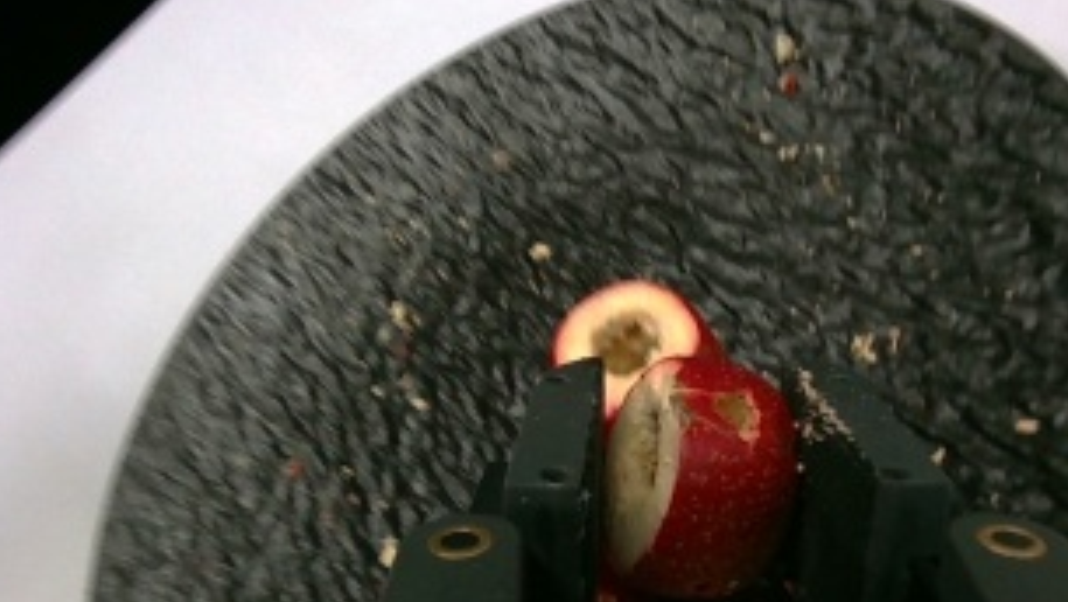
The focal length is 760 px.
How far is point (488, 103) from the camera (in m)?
0.195
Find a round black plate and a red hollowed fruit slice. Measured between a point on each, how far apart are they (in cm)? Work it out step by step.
Round black plate: at (884, 204), depth ~ 13.4 cm
Red hollowed fruit slice: at (698, 460), depth ~ 8.4 cm
Gap across the image ~ 5.4 cm
Depth gap = 13.4 - 8.4 = 5.0 cm
Distance = sqrt(gap across the image**2 + depth gap**2) = sqrt(5.4**2 + 5.0**2) = 7.4 cm
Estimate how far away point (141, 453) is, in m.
0.175
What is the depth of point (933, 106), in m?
0.135
